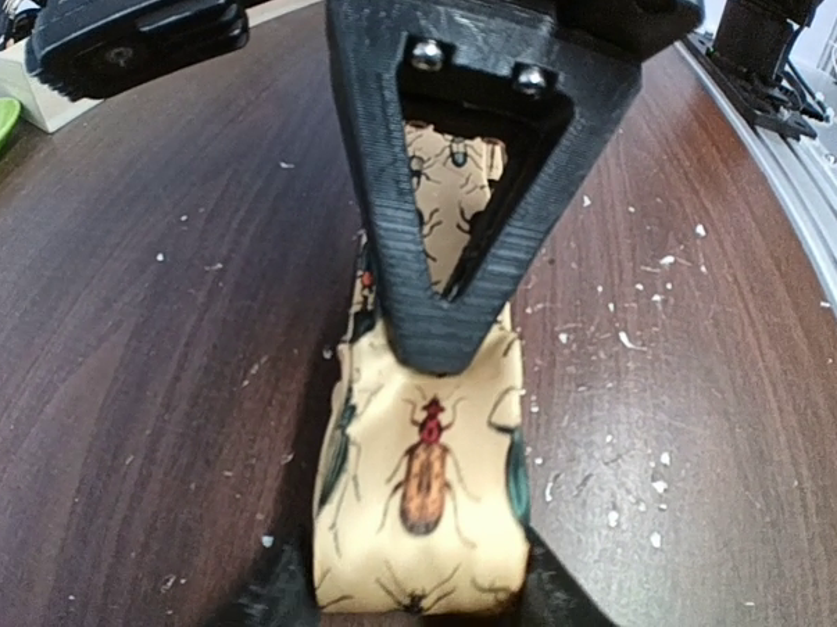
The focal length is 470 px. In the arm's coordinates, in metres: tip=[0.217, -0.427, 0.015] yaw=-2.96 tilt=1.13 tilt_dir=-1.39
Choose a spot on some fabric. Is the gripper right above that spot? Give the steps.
Fabric: at (422, 501)
Spot straight below the gripper: (409, 550)
Error right in the image ≈ 0.002 m
Error up in the image ≈ 0.004 m
Image right, in the arm's axes = (cos(yaw), sin(yaw)) = (cos(-2.96), sin(-2.96)) = (-0.984, -0.181)
Image up, in the arm's axes = (-sin(yaw), cos(yaw)) = (0.181, -0.984)
Move = error right × image right + error up × image up = 0.002 × (-0.984, -0.181) + 0.004 × (0.181, -0.984) = (-0.001, -0.004) m
Goal = tip + move = (0.217, -0.427) + (-0.001, -0.004) = (0.216, -0.431) m
Distance to move = √((-0.001)² + (-0.004)²) = 0.004 m
Lined up (within 0.02 m)? 0.004 < 0.02, so yes
